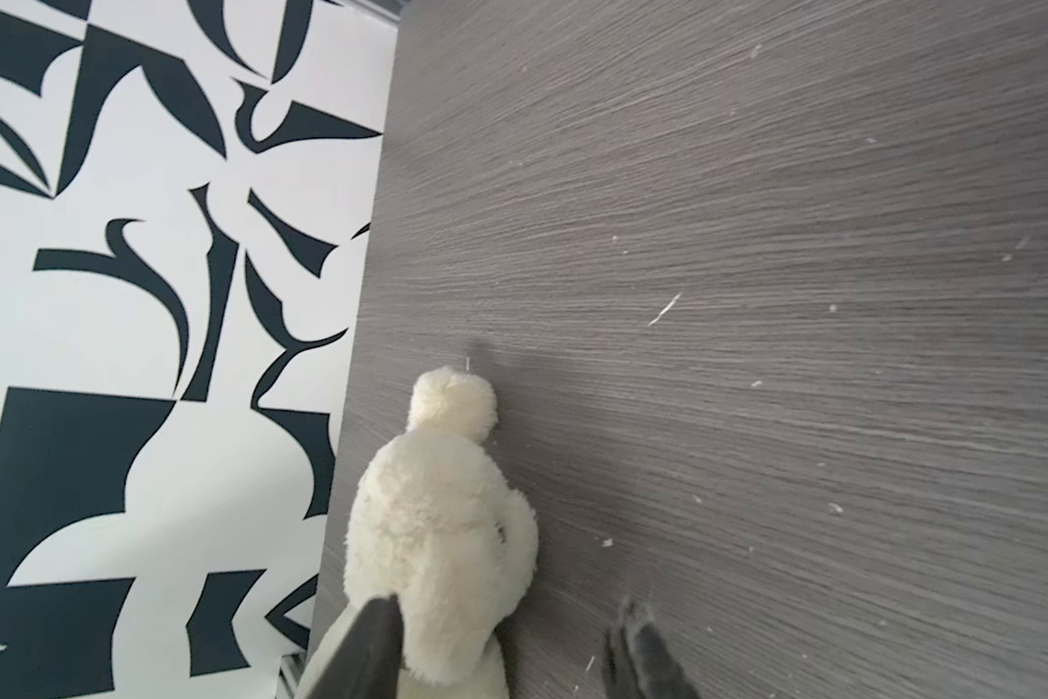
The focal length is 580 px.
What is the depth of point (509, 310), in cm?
41.6
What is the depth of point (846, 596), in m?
0.21
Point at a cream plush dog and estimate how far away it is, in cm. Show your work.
Pixel: (444, 534)
Edge pixels: (344, 577), (517, 601)
Size in pixels = √((517 − 344)² + (601 − 577)²) = 175 px
Actual size ≈ 9.2 cm
Depth = focal length × actual size / size in pixels = 580 × 9.2 / 175 = 30.5 cm
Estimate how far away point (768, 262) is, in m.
0.26
